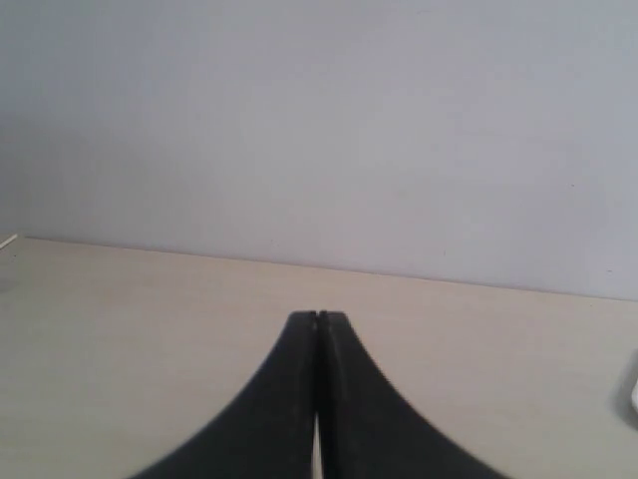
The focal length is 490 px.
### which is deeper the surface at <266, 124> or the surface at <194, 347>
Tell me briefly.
the surface at <266, 124>

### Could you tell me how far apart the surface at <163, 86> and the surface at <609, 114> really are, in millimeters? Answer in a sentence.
That's roughly 561 mm.

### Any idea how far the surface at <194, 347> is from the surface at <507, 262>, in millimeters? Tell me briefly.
Estimated: 456 mm.

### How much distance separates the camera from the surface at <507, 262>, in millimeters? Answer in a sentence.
The camera is 712 mm from the surface at <507, 262>.

